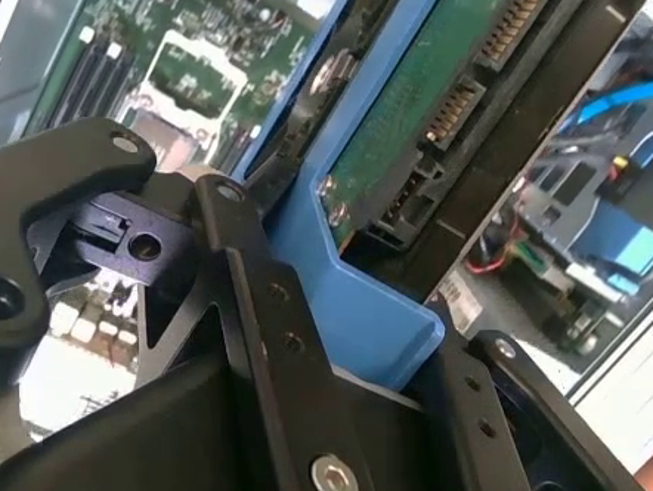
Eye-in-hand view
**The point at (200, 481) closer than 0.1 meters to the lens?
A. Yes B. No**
A

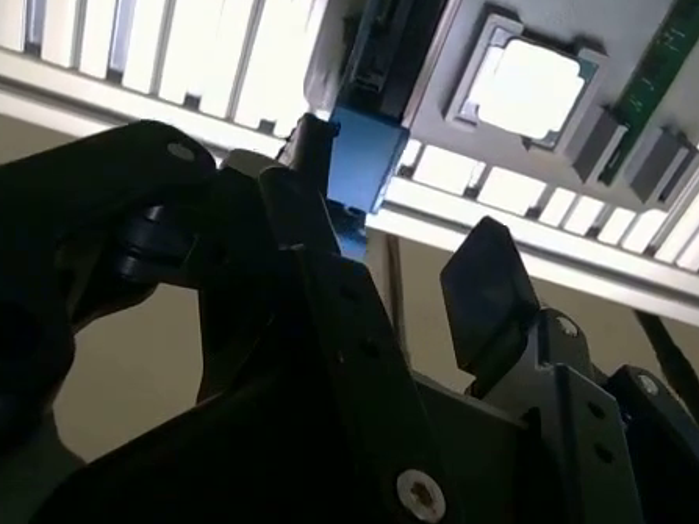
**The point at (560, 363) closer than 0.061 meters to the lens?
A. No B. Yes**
A

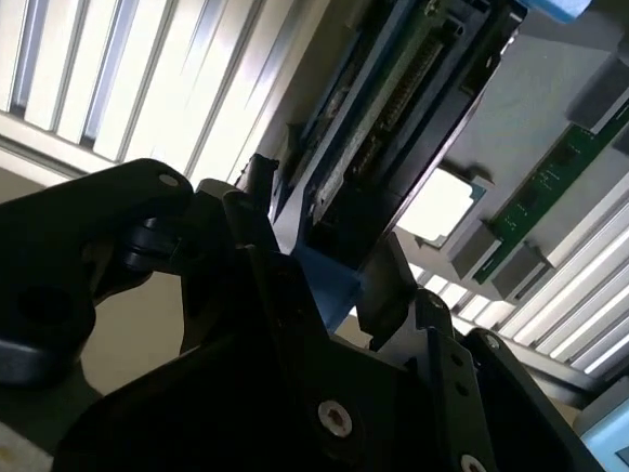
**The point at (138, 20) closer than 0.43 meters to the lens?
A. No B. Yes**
B

